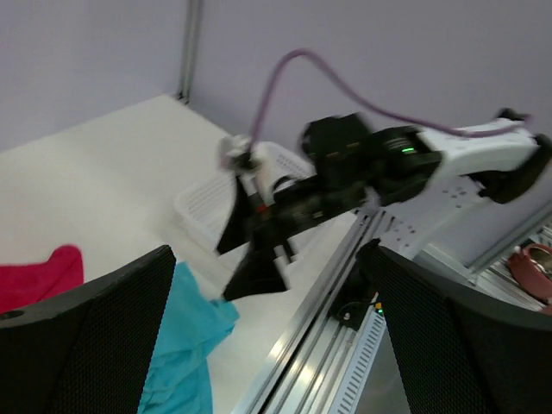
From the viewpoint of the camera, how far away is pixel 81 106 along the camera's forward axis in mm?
813

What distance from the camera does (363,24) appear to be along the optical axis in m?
0.74

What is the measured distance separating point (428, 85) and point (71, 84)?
0.81m

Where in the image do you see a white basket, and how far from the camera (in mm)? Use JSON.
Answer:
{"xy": [211, 203], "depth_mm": 745}

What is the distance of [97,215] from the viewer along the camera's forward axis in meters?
0.68

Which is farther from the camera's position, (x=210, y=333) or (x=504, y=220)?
(x=504, y=220)

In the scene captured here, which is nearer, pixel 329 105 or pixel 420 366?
pixel 420 366

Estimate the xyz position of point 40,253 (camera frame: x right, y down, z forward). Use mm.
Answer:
(-421, 76, 590)

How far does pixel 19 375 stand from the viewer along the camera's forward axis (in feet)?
0.20

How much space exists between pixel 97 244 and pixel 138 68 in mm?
518

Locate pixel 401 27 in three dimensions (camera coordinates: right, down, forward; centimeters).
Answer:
(26.5, -39.1, 71.1)

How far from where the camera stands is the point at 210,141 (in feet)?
3.12

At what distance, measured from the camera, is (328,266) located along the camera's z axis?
0.77 m

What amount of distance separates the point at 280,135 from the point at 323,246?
1.256ft

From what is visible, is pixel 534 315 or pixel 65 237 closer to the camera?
pixel 534 315

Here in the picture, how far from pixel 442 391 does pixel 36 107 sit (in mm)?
888

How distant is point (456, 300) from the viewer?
8.5 cm

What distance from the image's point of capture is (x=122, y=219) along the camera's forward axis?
0.69 m
